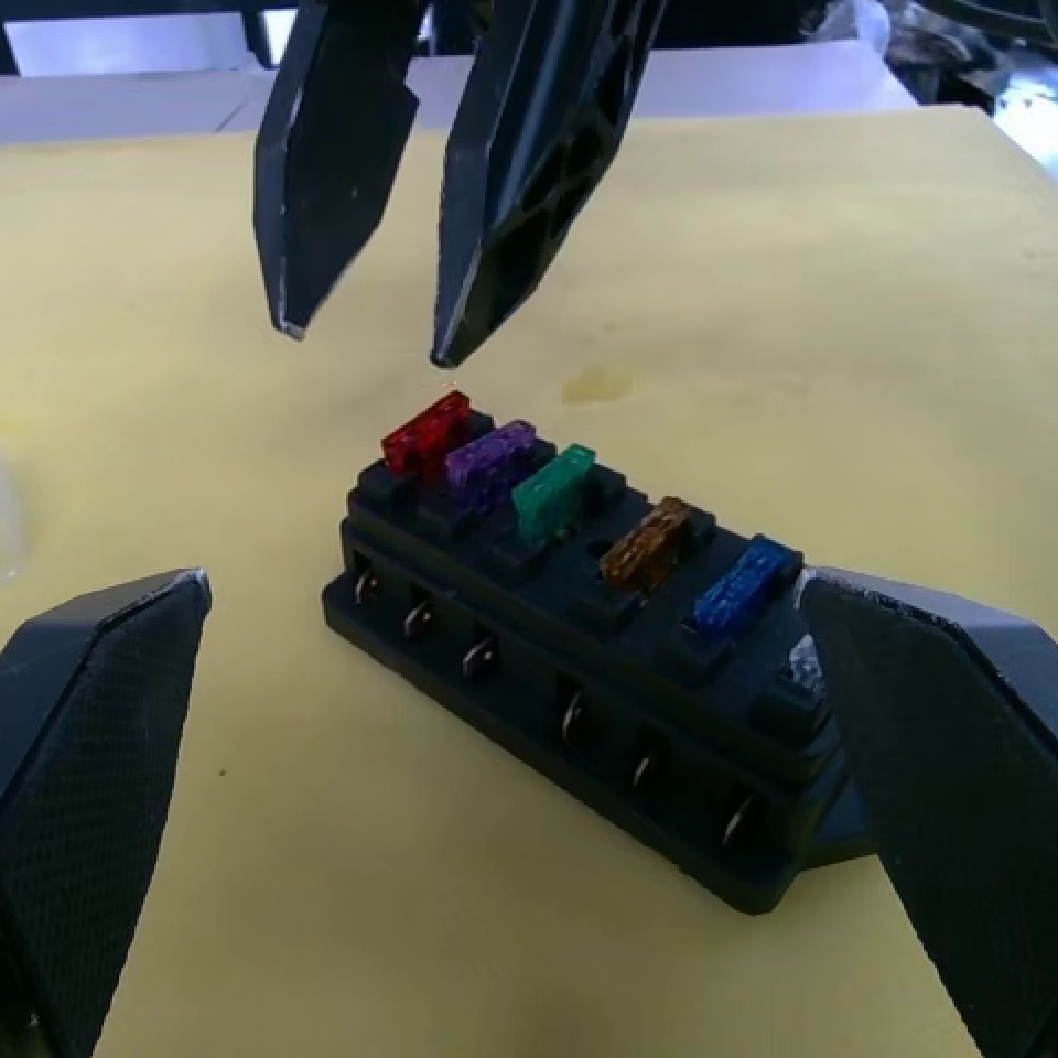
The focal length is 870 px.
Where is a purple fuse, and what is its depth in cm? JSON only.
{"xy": [492, 463], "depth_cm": 15.8}
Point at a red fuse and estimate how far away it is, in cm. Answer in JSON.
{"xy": [417, 446], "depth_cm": 16.2}
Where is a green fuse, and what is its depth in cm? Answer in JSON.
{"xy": [549, 497], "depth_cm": 14.9}
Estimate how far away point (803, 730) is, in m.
0.117
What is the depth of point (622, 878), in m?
0.136
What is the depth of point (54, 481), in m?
0.225
